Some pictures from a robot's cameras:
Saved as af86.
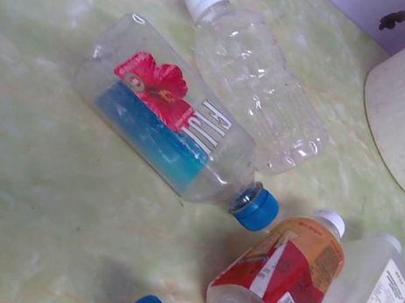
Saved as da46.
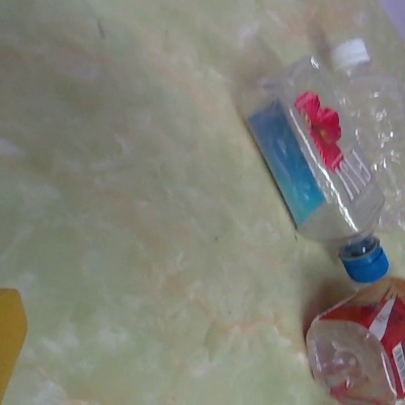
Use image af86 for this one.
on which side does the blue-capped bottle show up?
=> left
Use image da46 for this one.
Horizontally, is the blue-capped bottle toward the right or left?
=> right
